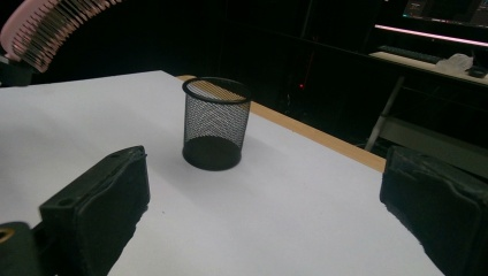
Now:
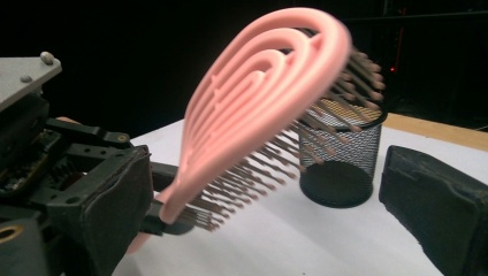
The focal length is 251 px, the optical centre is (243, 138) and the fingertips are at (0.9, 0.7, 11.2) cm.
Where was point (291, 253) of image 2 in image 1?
[157, 197]
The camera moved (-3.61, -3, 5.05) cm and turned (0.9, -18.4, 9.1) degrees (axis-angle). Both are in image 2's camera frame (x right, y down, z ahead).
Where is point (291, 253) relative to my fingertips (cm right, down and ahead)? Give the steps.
Match in image 1: (157, 197)
Lens distortion: small
With the camera's turn undone = (157, 197) rotated by (-0.9, 18.4, -9.1) degrees = (250, 204)
Shift in y = 204 - 253 = -49 px
Pixels from centre = 204 - 138 = 66 px
Depth = (focal length * move down - pixels from centre * move ahead) / shift = (251 * (-3) - 66 * 5.05) / (-49) = (-753 - 333.3) / (-49) = -1086.3 / (-49) = 22.2 cm
Right of the camera = (x - centre x) * depth / focal length = (291 - 243) * 22.2 / 251 = 4.2 cm
Down from the camera = (y - centre y) * depth / focal length = (253 - 138) * 22.2 / 251 = 10.2 cm
Offset = (right, down, depth) - fingertips = (4.2, 10.2, 22.2) - (0.9, 0.7, 11.2) = (3.3, 9.5, 11.0) cm
Between the fingers? no
